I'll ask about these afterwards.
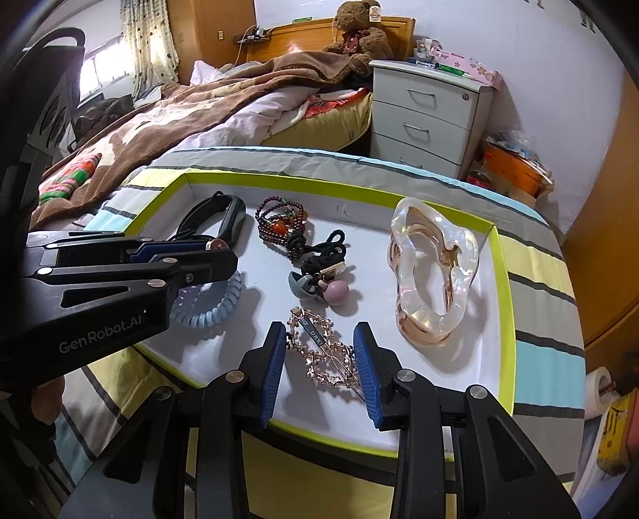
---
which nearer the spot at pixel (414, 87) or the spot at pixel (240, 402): the spot at pixel (240, 402)
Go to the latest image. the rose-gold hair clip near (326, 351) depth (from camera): 12.4 cm
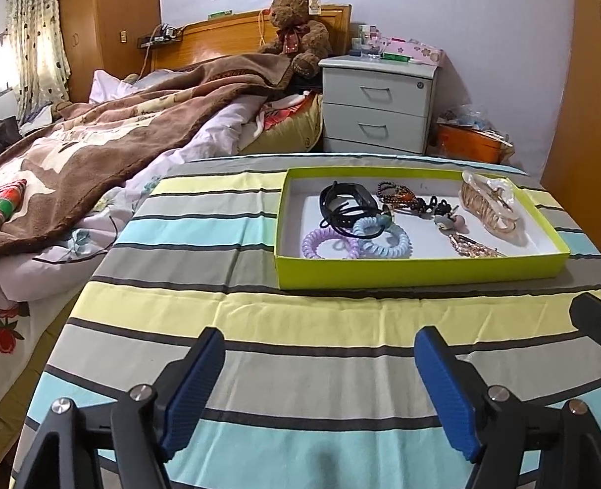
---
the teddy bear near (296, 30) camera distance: 103.6 cm
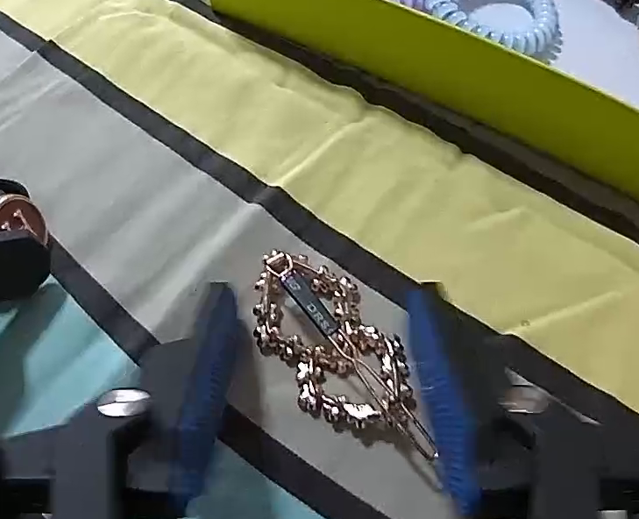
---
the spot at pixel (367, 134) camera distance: 15.6 cm
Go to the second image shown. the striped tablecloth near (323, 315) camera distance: 21.6 cm
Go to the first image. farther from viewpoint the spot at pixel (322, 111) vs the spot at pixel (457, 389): the spot at pixel (322, 111)
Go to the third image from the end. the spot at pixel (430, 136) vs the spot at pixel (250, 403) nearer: the spot at pixel (250, 403)
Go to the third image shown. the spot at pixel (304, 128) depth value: 15.7 cm
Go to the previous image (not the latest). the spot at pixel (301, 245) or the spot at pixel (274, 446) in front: the spot at pixel (274, 446)
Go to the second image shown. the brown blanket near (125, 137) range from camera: 78.4 cm
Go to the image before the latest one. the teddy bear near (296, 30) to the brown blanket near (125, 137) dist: 79.5 cm
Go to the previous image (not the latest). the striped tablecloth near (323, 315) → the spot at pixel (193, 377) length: 14.4 cm
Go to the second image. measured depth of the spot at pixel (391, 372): 17.7 cm
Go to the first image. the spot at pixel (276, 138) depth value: 65.6 cm
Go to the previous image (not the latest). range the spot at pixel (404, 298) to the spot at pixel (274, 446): 14.4 cm
